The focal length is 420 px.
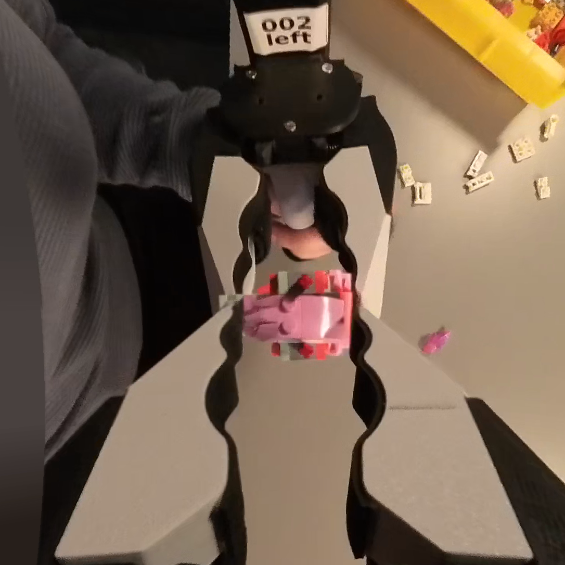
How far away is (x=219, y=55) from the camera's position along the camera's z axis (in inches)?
43.76

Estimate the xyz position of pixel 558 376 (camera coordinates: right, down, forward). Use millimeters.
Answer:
(240, 85, 347)

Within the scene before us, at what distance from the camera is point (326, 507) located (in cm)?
32.1

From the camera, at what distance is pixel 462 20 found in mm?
343

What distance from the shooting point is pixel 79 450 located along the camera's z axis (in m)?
0.08

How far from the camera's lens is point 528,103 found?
381 mm

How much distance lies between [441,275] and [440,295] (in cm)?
1.7

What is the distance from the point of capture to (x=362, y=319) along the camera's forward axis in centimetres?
12.3

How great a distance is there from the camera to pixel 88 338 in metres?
0.31

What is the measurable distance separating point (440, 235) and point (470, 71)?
0.463 ft

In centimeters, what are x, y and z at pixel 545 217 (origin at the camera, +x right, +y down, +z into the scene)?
(22.7, -5.2, 36.7)

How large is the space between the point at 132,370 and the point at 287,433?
15.8 cm

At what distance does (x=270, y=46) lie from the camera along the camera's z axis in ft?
0.79

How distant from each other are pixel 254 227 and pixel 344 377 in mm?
171

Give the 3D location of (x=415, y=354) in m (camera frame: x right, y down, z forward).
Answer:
(0.035, 0.020, 0.106)

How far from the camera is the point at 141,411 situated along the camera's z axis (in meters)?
0.09
